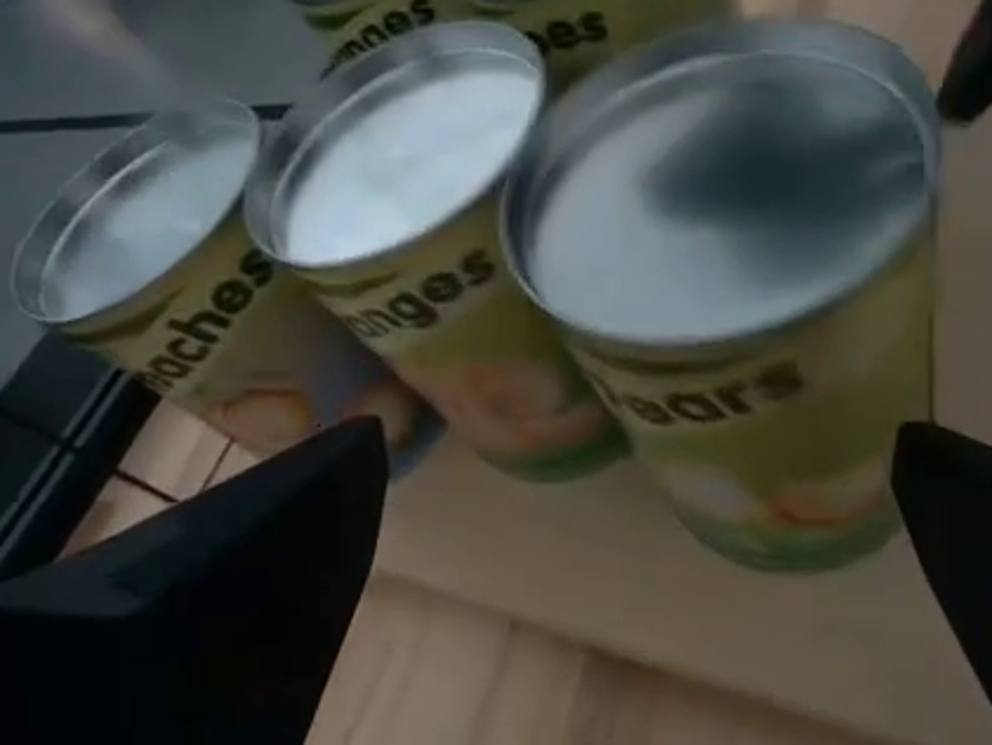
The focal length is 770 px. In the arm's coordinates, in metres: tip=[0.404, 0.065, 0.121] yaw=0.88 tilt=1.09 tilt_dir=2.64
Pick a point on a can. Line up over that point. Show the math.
Can: pixel (726, 302)
Going straight down, the gripper lands at: (763, 648)
Offset right in the image ≈ 0.014 m (measured in the arm's xy plane; from this camera angle, the point appears left of the landing spot)
Offset up in the image ≈ 0.016 m
Image right, in the arm's axes = (cos(yaw), sin(yaw)) = (cos(0.88), sin(0.88)) = (0.637, 0.771)
Image up, in the arm's axes = (-sin(yaw), cos(yaw)) = (-0.771, 0.637)
Move = offset right · image right + offset up · image up = 0.014 · (0.637, 0.771) + 0.016 · (-0.771, 0.637) = (-0.003, 0.021) m
New position = tip + move = (0.404, 0.065) + (-0.003, 0.021) = (0.401, 0.086) m
Length of the move = √((-0.003)² + 0.021²) = 0.021 m
Lined up to begin with (within 0.02 m)? 0.021 ≥ 0.02, so no
